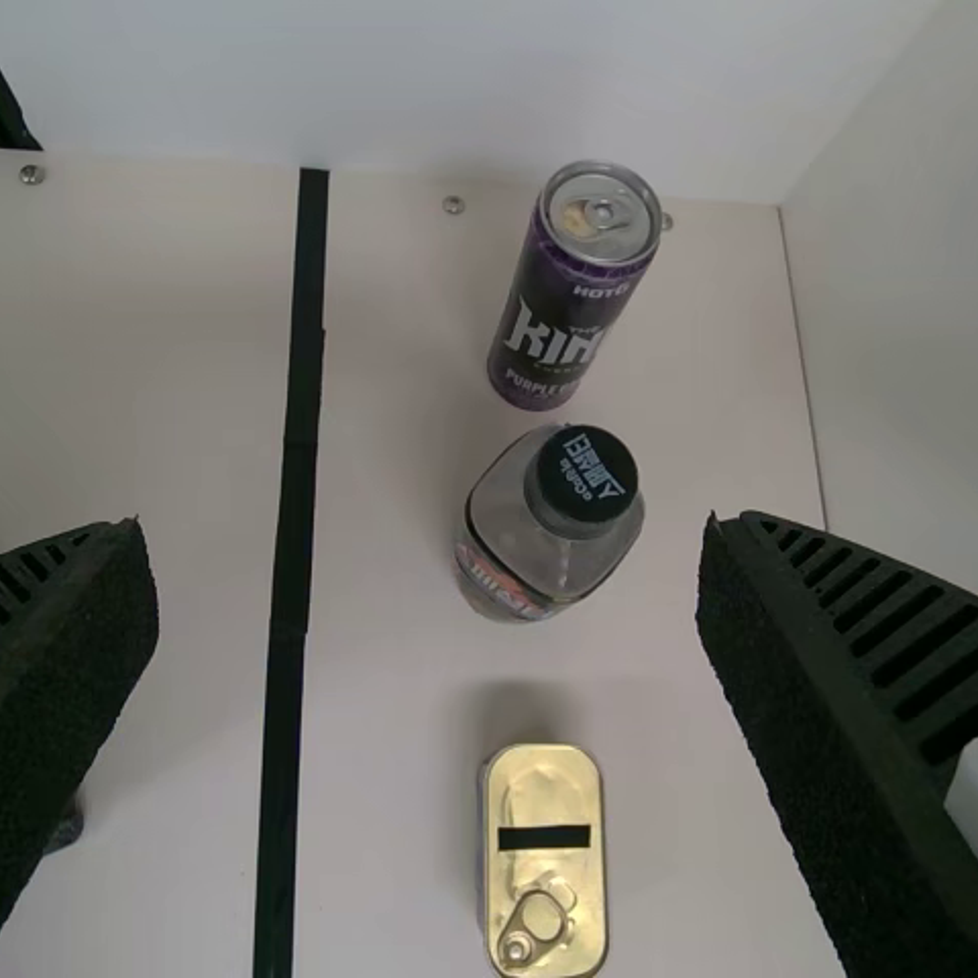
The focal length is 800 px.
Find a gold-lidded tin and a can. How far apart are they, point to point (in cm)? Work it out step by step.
Gold-lidded tin: pixel (545, 809), depth ~ 36.5 cm
Can: pixel (598, 219), depth ~ 34.2 cm
Offset across the image ~ 26.3 cm
Depth offset = 36.5 - 34.2 = 2.3 cm
Distance = sqrt(offset across the image**2 + depth offset**2) = sqrt(26.3**2 + 2.3**2) = 26.4 cm
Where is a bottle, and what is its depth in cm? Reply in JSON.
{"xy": [557, 510], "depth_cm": 28.4}
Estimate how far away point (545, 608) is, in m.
0.34
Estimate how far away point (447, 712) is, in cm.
41.6
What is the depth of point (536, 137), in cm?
48.5
